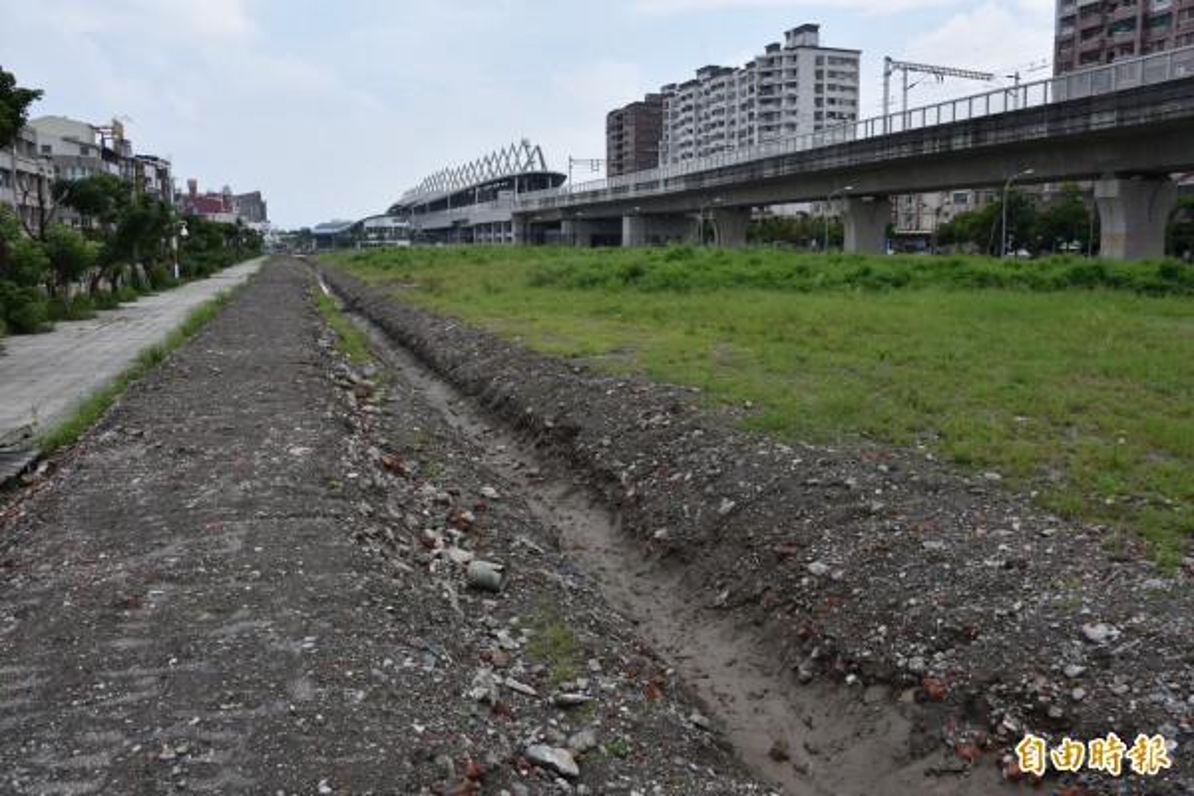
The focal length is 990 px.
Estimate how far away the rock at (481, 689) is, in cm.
644.7
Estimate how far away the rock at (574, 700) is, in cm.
680.1
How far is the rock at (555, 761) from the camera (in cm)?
588.7
